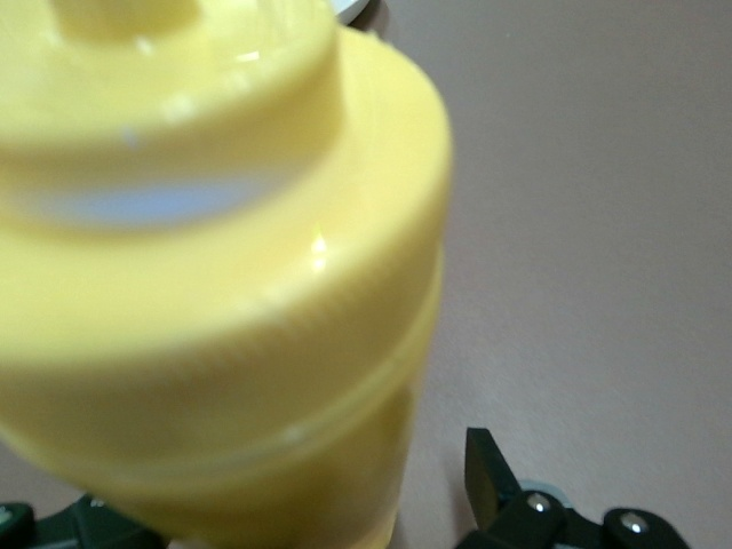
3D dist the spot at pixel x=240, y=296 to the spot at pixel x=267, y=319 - 1.1 cm.
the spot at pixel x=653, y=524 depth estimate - 9.4 cm.
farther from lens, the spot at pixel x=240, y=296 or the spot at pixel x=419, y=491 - The spot at pixel x=419, y=491.
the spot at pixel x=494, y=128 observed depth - 27.1 cm.
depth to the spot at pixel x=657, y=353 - 18.4 cm.
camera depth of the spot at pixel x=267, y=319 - 13.9 cm.
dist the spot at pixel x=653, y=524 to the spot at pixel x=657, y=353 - 11.0 cm.
